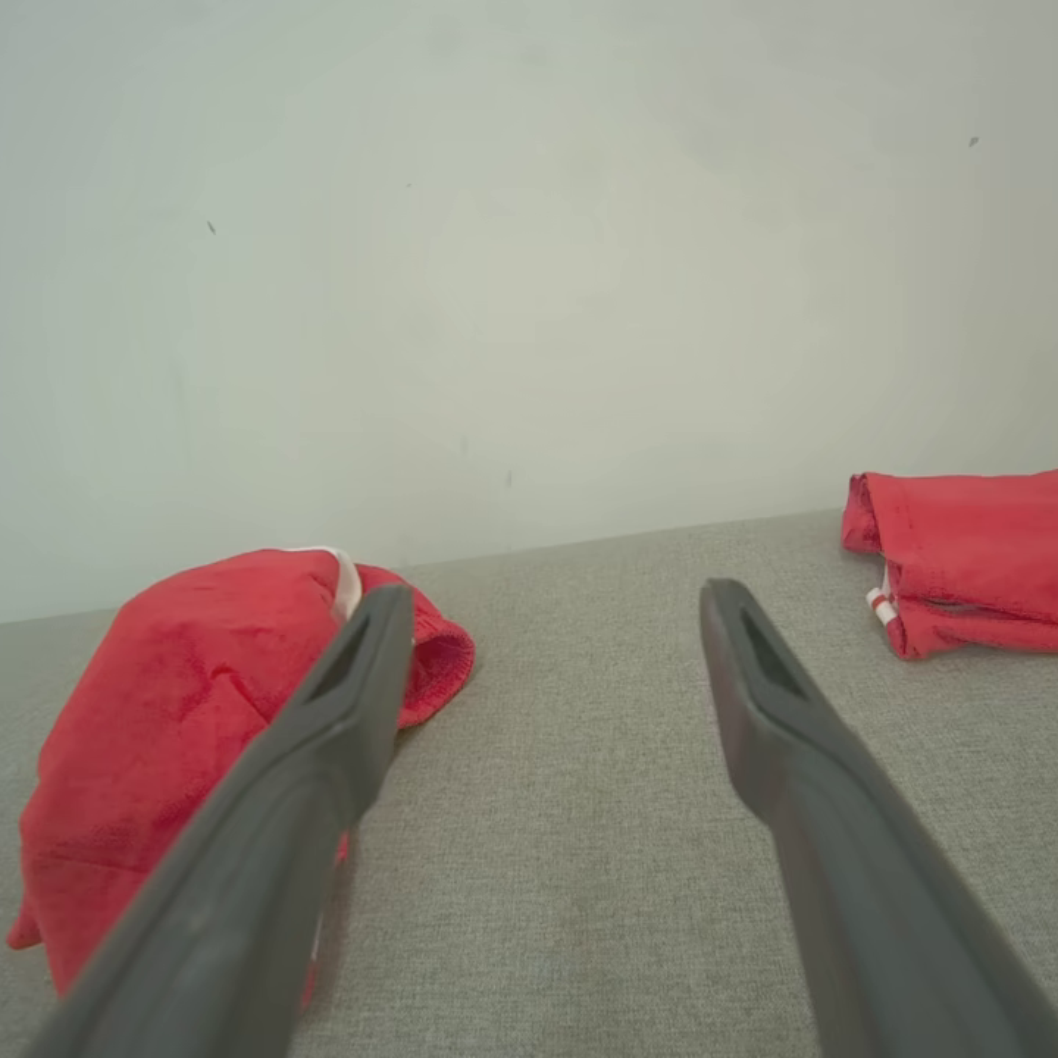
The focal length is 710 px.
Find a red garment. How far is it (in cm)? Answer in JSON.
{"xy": [212, 644], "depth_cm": 24.6}
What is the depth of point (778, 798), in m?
0.079
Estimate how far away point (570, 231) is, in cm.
54.4
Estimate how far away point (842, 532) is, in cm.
41.3
